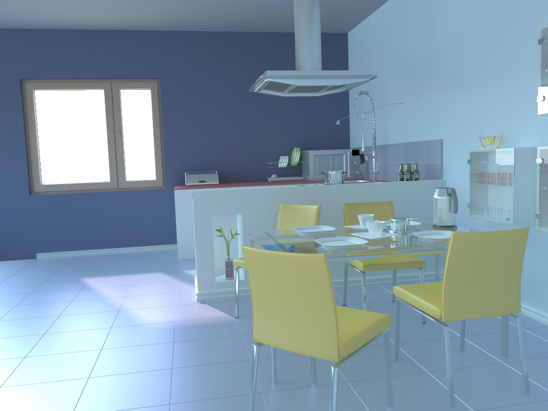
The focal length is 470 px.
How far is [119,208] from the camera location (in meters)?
5.42

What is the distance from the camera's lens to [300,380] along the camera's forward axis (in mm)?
2152

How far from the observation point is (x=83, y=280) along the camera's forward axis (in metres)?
4.22

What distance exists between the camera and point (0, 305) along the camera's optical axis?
3513 millimetres

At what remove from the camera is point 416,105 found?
4157 mm

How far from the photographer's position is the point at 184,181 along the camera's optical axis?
5.53m

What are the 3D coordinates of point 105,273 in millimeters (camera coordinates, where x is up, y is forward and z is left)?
(-639, 4446, 1582)

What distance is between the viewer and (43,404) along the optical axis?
2.01 m

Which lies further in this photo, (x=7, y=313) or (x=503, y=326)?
(x=7, y=313)

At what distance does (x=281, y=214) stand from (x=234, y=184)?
2142 millimetres

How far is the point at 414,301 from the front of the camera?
2.10 m

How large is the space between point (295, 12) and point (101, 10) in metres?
2.07

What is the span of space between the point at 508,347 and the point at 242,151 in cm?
381

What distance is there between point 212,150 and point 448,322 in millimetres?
3517

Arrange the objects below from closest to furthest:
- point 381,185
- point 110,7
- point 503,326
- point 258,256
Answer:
point 258,256 → point 503,326 → point 381,185 → point 110,7

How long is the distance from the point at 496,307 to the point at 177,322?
6.19 feet

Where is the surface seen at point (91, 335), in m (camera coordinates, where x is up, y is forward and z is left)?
(-0.77, 2.83, 1.09)

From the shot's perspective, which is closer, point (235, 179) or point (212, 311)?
point (212, 311)

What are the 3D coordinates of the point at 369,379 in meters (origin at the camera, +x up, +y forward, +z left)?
(-0.78, 2.14, -0.43)

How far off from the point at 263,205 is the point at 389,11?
8.10ft

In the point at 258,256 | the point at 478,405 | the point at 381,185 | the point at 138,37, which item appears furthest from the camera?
the point at 138,37

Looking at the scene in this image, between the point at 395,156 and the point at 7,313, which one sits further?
the point at 395,156

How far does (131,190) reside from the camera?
214 inches
